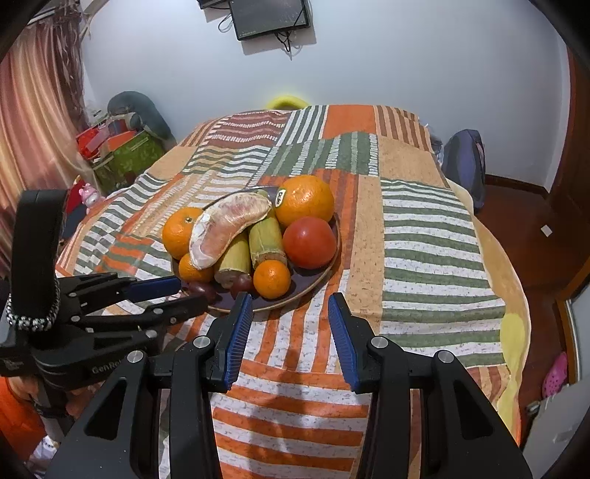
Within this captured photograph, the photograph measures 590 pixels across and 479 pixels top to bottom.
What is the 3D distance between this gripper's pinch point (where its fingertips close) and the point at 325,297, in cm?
7.4

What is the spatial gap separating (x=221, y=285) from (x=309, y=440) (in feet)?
0.525

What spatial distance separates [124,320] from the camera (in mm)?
107

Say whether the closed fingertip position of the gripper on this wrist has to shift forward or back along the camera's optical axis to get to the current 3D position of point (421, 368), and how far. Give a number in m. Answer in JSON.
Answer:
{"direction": "back", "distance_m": 0.066}

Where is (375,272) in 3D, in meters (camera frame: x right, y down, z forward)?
(0.082, 0.026, 0.203)

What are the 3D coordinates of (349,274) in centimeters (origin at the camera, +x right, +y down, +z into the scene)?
(5.8, 2.8, 21.0)

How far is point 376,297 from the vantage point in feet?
0.611

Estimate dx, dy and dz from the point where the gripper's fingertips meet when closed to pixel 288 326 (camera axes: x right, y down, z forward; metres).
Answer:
(-0.001, 0.034, 0.060)

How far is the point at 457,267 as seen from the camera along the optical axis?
189mm

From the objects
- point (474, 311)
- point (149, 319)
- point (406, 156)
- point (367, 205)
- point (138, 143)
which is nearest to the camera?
point (149, 319)

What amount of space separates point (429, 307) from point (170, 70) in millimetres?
1717

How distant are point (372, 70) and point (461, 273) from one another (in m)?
1.203

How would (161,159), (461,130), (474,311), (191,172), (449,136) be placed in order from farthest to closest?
(449,136), (461,130), (161,159), (191,172), (474,311)

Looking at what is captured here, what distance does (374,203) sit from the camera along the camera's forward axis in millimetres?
271

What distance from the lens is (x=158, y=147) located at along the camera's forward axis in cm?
138.6

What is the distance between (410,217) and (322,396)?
21.5 cm

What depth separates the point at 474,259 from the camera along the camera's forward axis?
19.1 cm

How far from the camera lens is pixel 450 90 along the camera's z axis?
0.799m

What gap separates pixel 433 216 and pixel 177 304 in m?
0.282

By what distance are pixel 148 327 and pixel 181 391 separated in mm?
84

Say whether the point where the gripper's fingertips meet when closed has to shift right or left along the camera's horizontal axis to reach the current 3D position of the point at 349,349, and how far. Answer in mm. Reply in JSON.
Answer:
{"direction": "right", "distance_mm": 22}

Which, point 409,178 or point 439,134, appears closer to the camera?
point 409,178

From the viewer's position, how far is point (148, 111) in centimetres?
114.5

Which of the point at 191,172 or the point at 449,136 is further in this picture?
the point at 449,136

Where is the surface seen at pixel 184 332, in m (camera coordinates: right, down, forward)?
(-0.100, 0.085, 0.192)

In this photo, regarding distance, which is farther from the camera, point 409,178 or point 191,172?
point 191,172

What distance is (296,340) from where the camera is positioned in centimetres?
18.2
